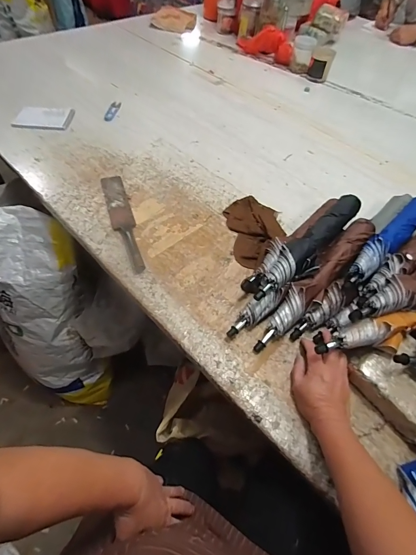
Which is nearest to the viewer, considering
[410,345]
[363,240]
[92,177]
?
[410,345]

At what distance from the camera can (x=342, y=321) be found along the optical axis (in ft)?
1.781

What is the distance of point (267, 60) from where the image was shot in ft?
4.374

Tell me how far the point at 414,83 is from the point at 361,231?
5.766ft

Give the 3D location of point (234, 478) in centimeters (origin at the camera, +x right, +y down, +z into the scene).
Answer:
(5.3, 39.6, 61.0)

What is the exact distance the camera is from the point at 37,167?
0.792 m

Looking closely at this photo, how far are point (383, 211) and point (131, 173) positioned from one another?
0.621 meters

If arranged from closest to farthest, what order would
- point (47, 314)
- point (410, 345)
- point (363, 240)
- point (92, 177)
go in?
point (410, 345) → point (363, 240) → point (92, 177) → point (47, 314)

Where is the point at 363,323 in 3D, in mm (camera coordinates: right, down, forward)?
(245, 73, 489)

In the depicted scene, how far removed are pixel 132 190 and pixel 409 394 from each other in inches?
26.97

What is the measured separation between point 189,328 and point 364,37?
1907 mm

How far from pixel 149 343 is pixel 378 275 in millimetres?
802

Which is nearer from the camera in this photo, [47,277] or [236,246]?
[236,246]

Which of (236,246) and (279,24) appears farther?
(279,24)

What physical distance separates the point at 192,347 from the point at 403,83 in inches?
82.23

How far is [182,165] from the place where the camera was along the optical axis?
32.72 inches

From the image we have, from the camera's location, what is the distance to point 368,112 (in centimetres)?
110.4

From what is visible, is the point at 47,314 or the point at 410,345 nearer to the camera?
the point at 410,345

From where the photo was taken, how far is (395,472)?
43.6 cm

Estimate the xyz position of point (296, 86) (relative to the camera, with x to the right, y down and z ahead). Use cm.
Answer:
(33.7, -72.9, 118.2)

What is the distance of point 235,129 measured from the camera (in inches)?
38.21

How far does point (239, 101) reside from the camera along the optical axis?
3.588ft

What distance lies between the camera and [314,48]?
1194 mm
